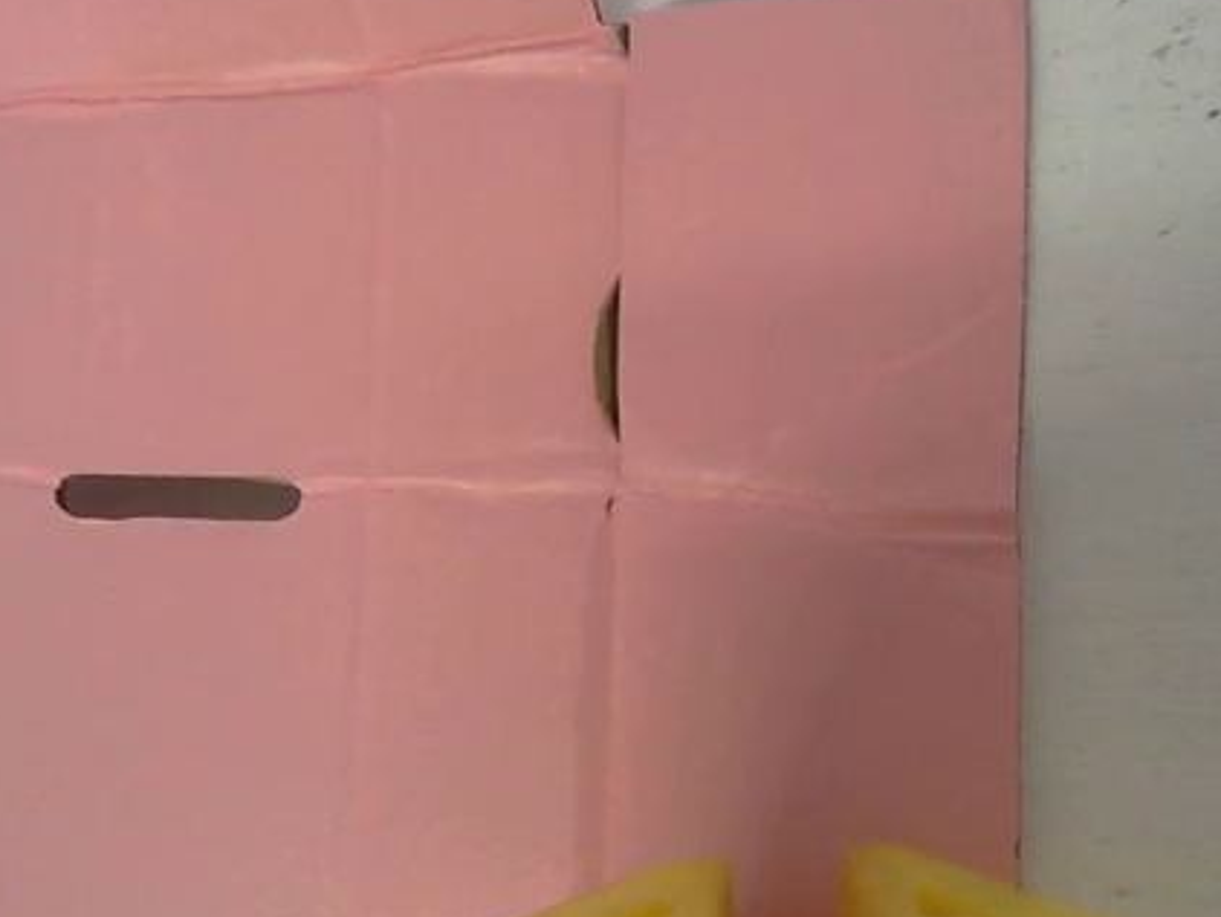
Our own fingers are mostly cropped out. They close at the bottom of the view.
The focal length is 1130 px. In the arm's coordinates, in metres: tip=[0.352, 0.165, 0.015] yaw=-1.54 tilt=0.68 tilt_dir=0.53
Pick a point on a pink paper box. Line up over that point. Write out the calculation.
Pink paper box: pixel (258, 163)
Spot straight below the gripper: (782, 895)
Gap right in the image ~ -0.058 m
Gap up in the image ~ 0.072 m
Image right, in the arm's axes = (cos(yaw), sin(yaw)) = (cos(-1.54), sin(-1.54)) = (0.031, -1.000)
Image up, in the arm's axes = (-sin(yaw), cos(yaw)) = (1.000, 0.031)
Move = gap right * image right + gap up * image up = -0.058 * (0.031, -1.000) + 0.072 * (1.000, 0.031) = (0.070, 0.060) m
New position = tip + move = (0.352, 0.165) + (0.070, 0.060) = (0.422, 0.225) m
Distance to move = sqrt(0.070**2 + 0.060**2) = 0.092 m
Already lined up (within 0.02 m)? 0.092 >= 0.02, so no
